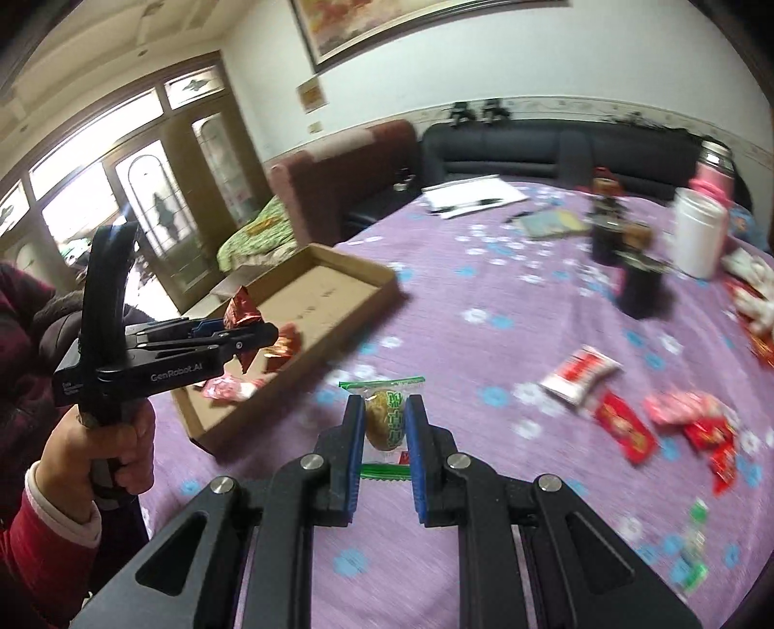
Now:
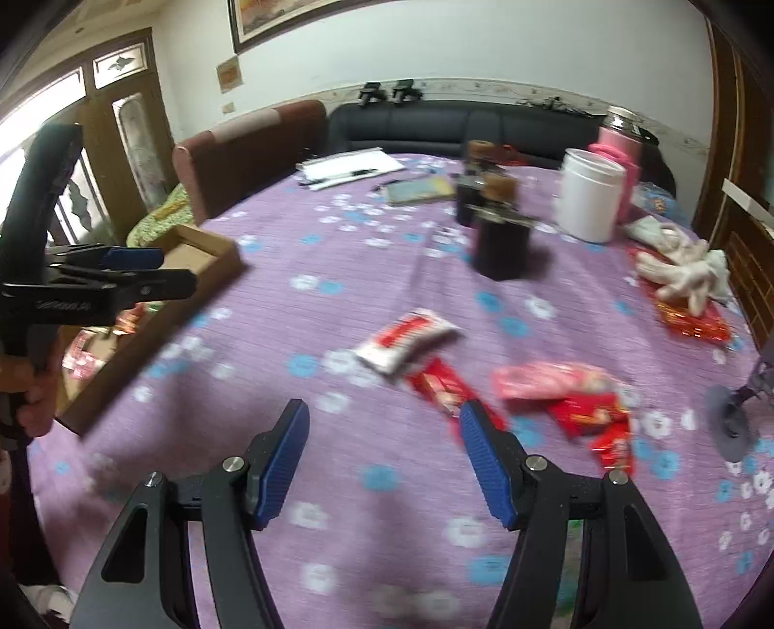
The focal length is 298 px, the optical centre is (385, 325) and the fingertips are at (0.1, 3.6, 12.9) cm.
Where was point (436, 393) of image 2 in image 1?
[611, 420]
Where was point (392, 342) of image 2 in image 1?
[575, 377]
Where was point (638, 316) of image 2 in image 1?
[738, 349]
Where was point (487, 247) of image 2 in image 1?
[629, 288]
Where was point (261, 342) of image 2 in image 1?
[444, 372]
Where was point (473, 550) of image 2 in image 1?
[636, 542]
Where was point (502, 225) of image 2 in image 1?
[645, 272]
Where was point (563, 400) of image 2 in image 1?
[693, 423]
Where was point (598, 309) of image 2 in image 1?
[710, 344]
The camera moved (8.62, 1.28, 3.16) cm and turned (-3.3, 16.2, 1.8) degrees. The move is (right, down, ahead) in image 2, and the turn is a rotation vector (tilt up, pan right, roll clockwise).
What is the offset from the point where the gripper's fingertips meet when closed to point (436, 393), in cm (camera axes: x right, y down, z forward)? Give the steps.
Match in image 1: (611, 420)
Lens distortion: too large to triangulate
Depth by eye ≈ 17.4 cm
Right of the camera ≈ 3.1 cm
Down from the camera ≈ 4.1 cm
Offset = (right, down, depth) - fingertips = (3.1, 4.1, 17.4) - (0.1, 3.6, 12.9) = (3.0, 0.5, 4.5) cm
Between the fingers? no
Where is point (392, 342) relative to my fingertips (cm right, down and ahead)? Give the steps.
Match in image 1: (575, 377)
Lens distortion: too large to triangulate
Depth by eye ≈ 20.7 cm
Right of the camera = (x - centre x) × depth / focal length = (392 - 385) × 20.7 / 298 = 0.5 cm
Down from the camera = (y - centre y) × depth / focal length = (342 - 325) × 20.7 / 298 = 1.2 cm
Offset = (right, down, depth) - fingertips = (0.5, 1.2, 20.7) - (0.1, 3.6, 12.9) = (0.4, -2.4, 7.8) cm
Between the fingers? no
